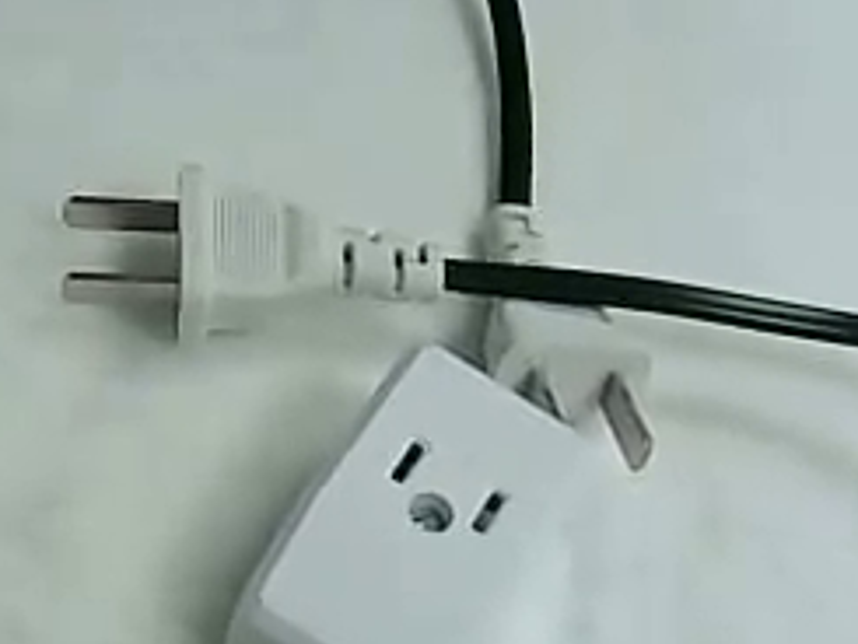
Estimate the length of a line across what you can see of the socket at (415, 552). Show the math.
Real span ≈ 3.1 cm
Endpoints: (316, 484), (504, 613)
Span in pixels = √((504 − 316)² + (613 − 484)²) = 228 px
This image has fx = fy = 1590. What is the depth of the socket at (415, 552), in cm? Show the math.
Depth = focal length × real span ÷ span in pixels = 1590 × 3.1 ÷ 228 = 21.6 cm
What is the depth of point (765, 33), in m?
0.314
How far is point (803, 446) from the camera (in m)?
0.264
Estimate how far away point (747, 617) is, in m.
0.245
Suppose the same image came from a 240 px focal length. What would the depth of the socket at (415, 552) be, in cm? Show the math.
Depth = focal length × real span ÷ span in pixels = 240 × 3.1 ÷ 228 = 3.3 cm
